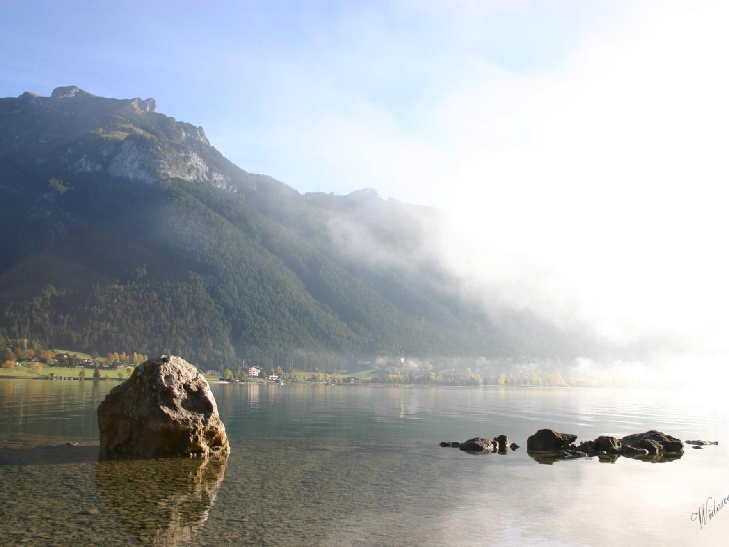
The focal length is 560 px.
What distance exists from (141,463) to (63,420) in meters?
32.1

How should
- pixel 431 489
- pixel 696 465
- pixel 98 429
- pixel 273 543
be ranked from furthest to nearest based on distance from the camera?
pixel 98 429 → pixel 696 465 → pixel 431 489 → pixel 273 543

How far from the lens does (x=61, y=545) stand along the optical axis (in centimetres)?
2044

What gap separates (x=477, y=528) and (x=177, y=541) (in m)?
12.6

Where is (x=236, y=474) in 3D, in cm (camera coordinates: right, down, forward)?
(-792, 1250, 3491)

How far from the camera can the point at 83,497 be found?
90.3 feet

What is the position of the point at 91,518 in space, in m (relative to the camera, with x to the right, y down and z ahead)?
(-11.69, 10.48, 24.03)

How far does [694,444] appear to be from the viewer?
60.5m

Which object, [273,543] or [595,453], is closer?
[273,543]

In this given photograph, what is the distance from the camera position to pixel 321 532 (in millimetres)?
23496

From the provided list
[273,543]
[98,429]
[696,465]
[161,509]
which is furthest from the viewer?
[98,429]

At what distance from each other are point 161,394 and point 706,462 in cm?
4491

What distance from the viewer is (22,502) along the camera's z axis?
26182mm

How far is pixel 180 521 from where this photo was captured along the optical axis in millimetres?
24165

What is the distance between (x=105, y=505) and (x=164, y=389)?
1423 centimetres

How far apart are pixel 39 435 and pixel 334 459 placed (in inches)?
1068

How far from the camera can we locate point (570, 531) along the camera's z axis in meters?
25.1

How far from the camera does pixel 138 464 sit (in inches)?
1438

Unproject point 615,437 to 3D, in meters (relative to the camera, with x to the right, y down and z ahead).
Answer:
(28.74, 18.81, 64.71)

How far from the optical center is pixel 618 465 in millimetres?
44912

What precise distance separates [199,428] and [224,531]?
60.1 ft

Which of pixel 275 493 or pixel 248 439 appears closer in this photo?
pixel 275 493
